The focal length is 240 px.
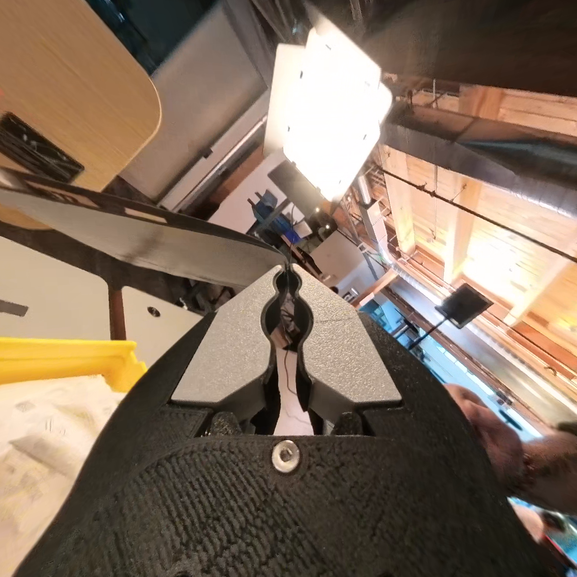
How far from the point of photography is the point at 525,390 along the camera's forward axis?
4.558 metres

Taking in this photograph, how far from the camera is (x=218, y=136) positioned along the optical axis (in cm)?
361.5

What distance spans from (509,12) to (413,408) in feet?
9.203

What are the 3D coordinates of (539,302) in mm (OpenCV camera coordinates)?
(4059, 221, 3909)

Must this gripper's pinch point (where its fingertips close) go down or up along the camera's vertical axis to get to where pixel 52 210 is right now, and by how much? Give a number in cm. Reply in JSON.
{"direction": "up", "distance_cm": 3.0}

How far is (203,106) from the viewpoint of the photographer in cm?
330.5

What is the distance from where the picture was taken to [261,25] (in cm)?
298.0

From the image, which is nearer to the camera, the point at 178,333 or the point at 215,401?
the point at 215,401

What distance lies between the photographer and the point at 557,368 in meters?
4.103

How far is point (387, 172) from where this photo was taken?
3858 millimetres

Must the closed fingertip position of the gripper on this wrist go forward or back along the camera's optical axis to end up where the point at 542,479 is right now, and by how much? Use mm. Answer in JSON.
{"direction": "forward", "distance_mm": 76}

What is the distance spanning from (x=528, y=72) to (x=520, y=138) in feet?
1.257

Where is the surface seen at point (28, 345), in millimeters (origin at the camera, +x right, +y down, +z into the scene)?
(-266, 58, 247)

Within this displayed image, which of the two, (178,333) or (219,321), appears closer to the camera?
(219,321)

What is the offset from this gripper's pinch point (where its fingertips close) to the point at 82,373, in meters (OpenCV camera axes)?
(-0.274, 0.127, 0.169)

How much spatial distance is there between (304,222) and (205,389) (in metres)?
2.167

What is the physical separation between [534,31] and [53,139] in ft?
8.554

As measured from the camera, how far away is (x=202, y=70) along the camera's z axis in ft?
10.074

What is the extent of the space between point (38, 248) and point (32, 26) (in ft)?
5.300

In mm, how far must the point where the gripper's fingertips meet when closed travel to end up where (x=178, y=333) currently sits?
555

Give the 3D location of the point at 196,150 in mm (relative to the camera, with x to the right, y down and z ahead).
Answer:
(-1361, -2043, 3589)

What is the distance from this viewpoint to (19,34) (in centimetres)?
23.4

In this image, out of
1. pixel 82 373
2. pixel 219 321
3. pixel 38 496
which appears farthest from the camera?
pixel 82 373

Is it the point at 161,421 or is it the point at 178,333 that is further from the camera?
the point at 178,333

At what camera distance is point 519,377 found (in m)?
4.594

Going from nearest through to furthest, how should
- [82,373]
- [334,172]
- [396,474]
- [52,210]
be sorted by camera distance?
[396,474] < [52,210] < [82,373] < [334,172]

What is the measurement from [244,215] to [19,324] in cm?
333.3
